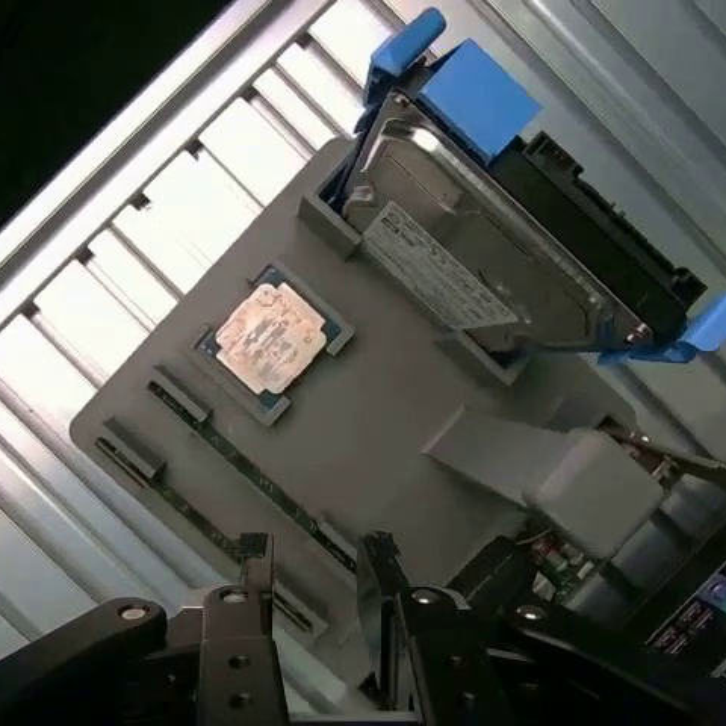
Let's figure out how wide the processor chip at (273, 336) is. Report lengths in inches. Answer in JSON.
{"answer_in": 1.9}

